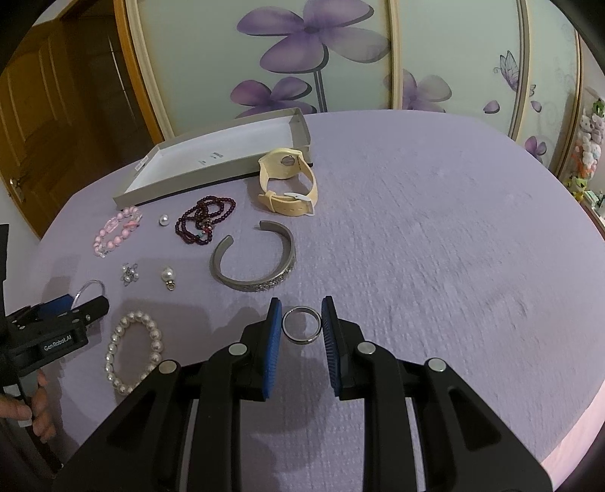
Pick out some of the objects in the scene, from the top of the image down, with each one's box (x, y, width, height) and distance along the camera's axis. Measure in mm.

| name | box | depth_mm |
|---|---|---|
| white rectangular tray | [114, 108, 198, 100] | 333 |
| yellow wristwatch | [258, 148, 60, 68] | 233 |
| dark red bead bracelet | [175, 196, 61, 49] | 215 |
| pink bead bracelet | [93, 206, 49, 51] | 215 |
| pearl earring | [161, 266, 14, 25] | 172 |

